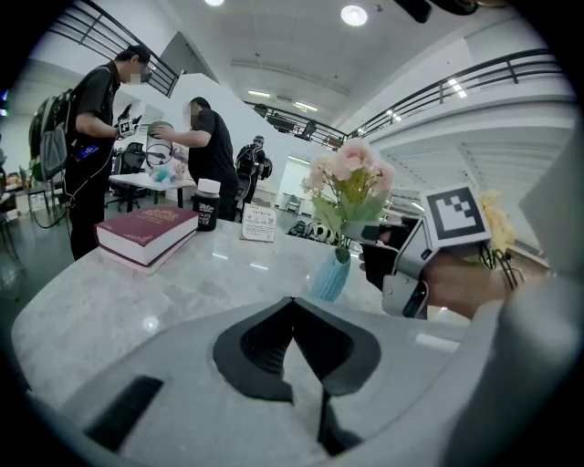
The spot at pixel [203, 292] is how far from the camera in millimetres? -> 198
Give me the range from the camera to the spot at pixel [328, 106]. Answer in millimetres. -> 5560
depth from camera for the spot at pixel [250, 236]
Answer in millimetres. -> 442
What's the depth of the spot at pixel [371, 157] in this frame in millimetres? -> 188
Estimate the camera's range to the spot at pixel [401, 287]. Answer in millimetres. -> 125
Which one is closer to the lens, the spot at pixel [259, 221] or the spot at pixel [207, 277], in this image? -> spot at pixel [207, 277]
